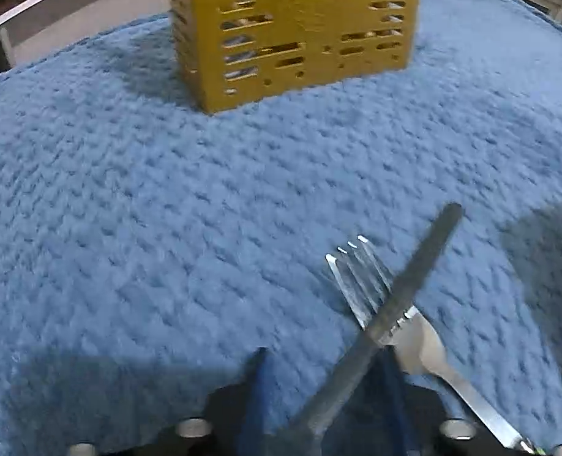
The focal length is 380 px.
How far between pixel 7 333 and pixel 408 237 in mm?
184

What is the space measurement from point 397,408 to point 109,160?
0.616 ft

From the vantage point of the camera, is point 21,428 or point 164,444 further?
point 21,428

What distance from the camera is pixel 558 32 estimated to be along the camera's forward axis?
387 millimetres

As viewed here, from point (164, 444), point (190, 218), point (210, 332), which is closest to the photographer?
point (164, 444)

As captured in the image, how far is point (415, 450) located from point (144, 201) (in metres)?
0.155

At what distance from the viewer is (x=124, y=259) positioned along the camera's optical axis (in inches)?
6.05

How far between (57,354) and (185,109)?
0.519 feet

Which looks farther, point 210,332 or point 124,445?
point 210,332

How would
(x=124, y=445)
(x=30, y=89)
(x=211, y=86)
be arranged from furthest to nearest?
(x=30, y=89)
(x=211, y=86)
(x=124, y=445)

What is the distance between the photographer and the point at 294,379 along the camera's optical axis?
12.1cm

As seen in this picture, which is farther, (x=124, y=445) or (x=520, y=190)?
(x=520, y=190)

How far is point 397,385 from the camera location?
9.2 centimetres

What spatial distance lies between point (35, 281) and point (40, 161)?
0.094 meters

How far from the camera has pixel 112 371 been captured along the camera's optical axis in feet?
0.402

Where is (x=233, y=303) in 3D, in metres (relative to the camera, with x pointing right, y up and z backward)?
(-0.018, -0.028, -0.140)

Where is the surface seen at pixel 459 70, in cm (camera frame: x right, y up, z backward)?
(13.8, 13.0, -26.1)

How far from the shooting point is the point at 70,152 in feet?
0.672

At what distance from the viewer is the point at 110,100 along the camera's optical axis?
23.9 cm

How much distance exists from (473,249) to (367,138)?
3.29 inches

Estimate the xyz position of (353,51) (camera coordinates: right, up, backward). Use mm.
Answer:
(45, 118, -228)

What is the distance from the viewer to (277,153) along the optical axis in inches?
7.52

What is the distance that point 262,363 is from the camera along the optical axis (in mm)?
109
